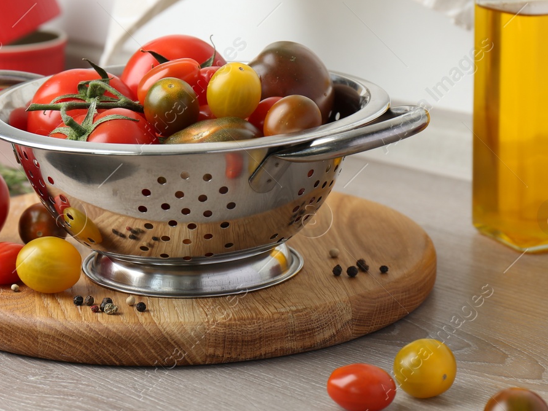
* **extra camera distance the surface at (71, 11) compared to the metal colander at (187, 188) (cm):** 56.8
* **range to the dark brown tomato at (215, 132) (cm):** 76.4
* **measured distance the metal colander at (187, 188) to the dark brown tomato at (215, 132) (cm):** 3.3
